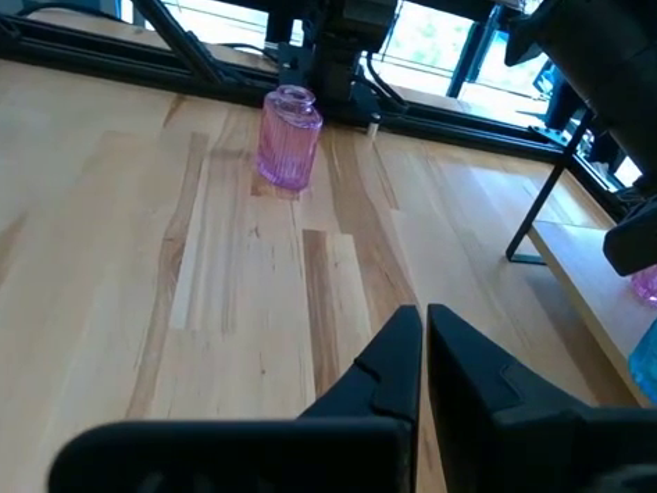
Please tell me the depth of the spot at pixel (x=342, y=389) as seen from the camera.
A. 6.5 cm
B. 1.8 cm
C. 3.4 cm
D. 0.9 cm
A
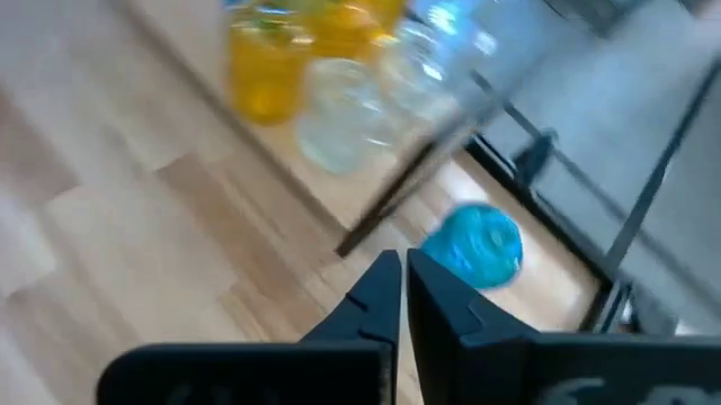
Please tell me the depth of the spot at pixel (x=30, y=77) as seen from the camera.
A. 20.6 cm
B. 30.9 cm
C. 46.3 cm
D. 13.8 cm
B
